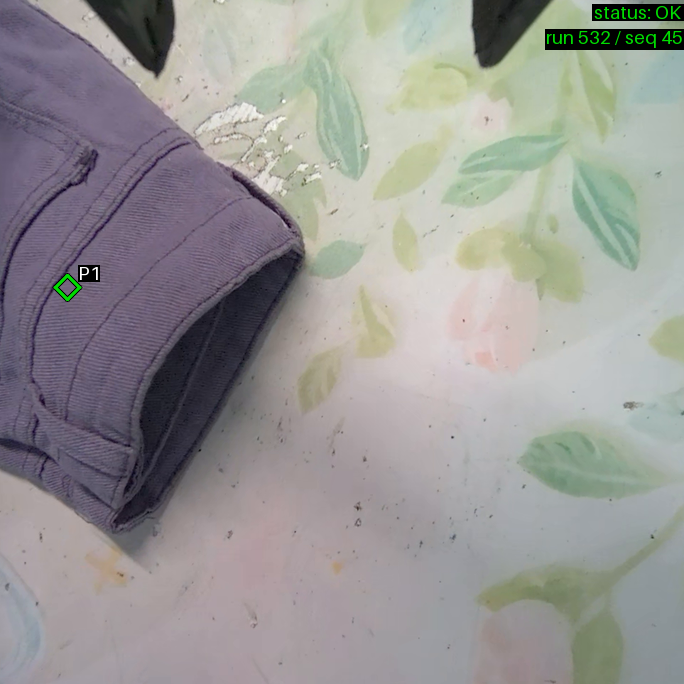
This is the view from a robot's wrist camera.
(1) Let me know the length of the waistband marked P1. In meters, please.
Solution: Approx. 0.170 meters
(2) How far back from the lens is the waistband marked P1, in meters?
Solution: Approx. 0.204 meters
